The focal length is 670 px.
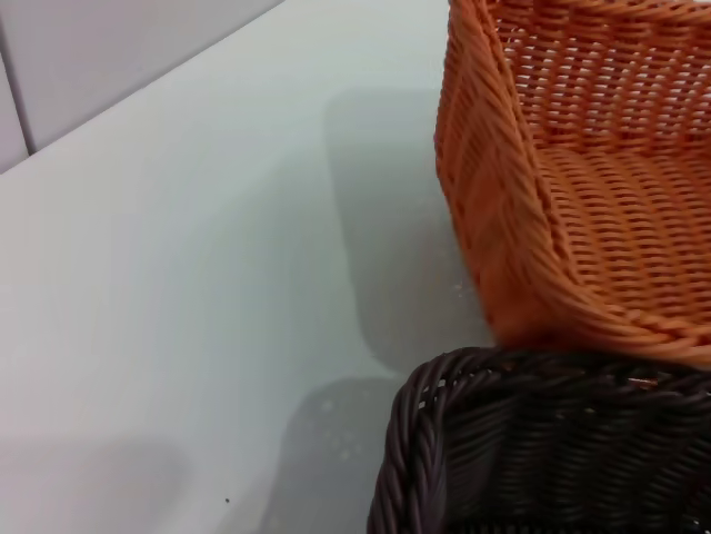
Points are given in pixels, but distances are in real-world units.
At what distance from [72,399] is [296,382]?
0.331 feet

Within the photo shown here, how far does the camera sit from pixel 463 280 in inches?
15.01

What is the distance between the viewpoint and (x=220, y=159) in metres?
0.41

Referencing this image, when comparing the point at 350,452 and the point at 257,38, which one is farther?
the point at 257,38

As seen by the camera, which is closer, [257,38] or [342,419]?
[342,419]

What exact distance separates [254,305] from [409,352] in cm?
8.3

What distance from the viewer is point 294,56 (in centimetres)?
46.9

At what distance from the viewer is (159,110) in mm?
418

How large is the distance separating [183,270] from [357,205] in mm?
109

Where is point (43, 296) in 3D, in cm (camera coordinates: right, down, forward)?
(-14.9, 1.3, 33.4)

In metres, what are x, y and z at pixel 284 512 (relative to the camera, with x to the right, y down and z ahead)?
(-0.027, 0.103, 0.290)

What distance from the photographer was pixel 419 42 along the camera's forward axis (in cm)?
50.0

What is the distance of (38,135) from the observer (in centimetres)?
37.9

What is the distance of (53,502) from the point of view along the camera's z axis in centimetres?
27.9

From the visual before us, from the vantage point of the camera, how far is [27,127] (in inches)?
14.56

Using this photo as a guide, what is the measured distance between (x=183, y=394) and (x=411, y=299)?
129 mm

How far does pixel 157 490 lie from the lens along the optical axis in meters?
0.29

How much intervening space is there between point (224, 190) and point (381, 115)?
0.12 meters

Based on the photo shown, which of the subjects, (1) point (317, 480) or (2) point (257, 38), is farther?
(2) point (257, 38)

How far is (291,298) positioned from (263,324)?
21 millimetres

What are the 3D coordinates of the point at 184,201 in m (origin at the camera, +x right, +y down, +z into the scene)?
(-0.092, -0.038, 0.382)
